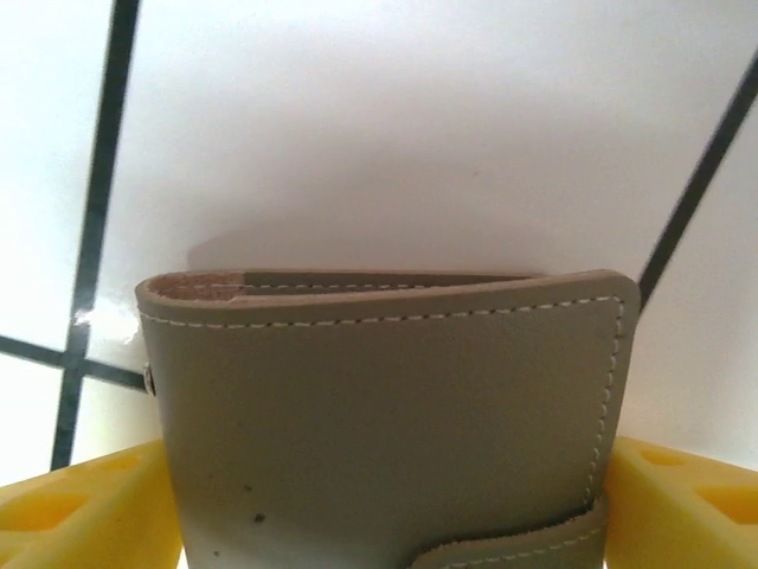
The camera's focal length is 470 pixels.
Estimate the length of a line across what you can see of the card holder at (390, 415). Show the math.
True size ≈ 7.2 cm
Edges: (161, 419), (618, 419)
Size in the image = 618 - 161 = 457 px
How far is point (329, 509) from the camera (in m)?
0.07
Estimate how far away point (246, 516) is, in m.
0.07
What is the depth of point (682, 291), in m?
0.09
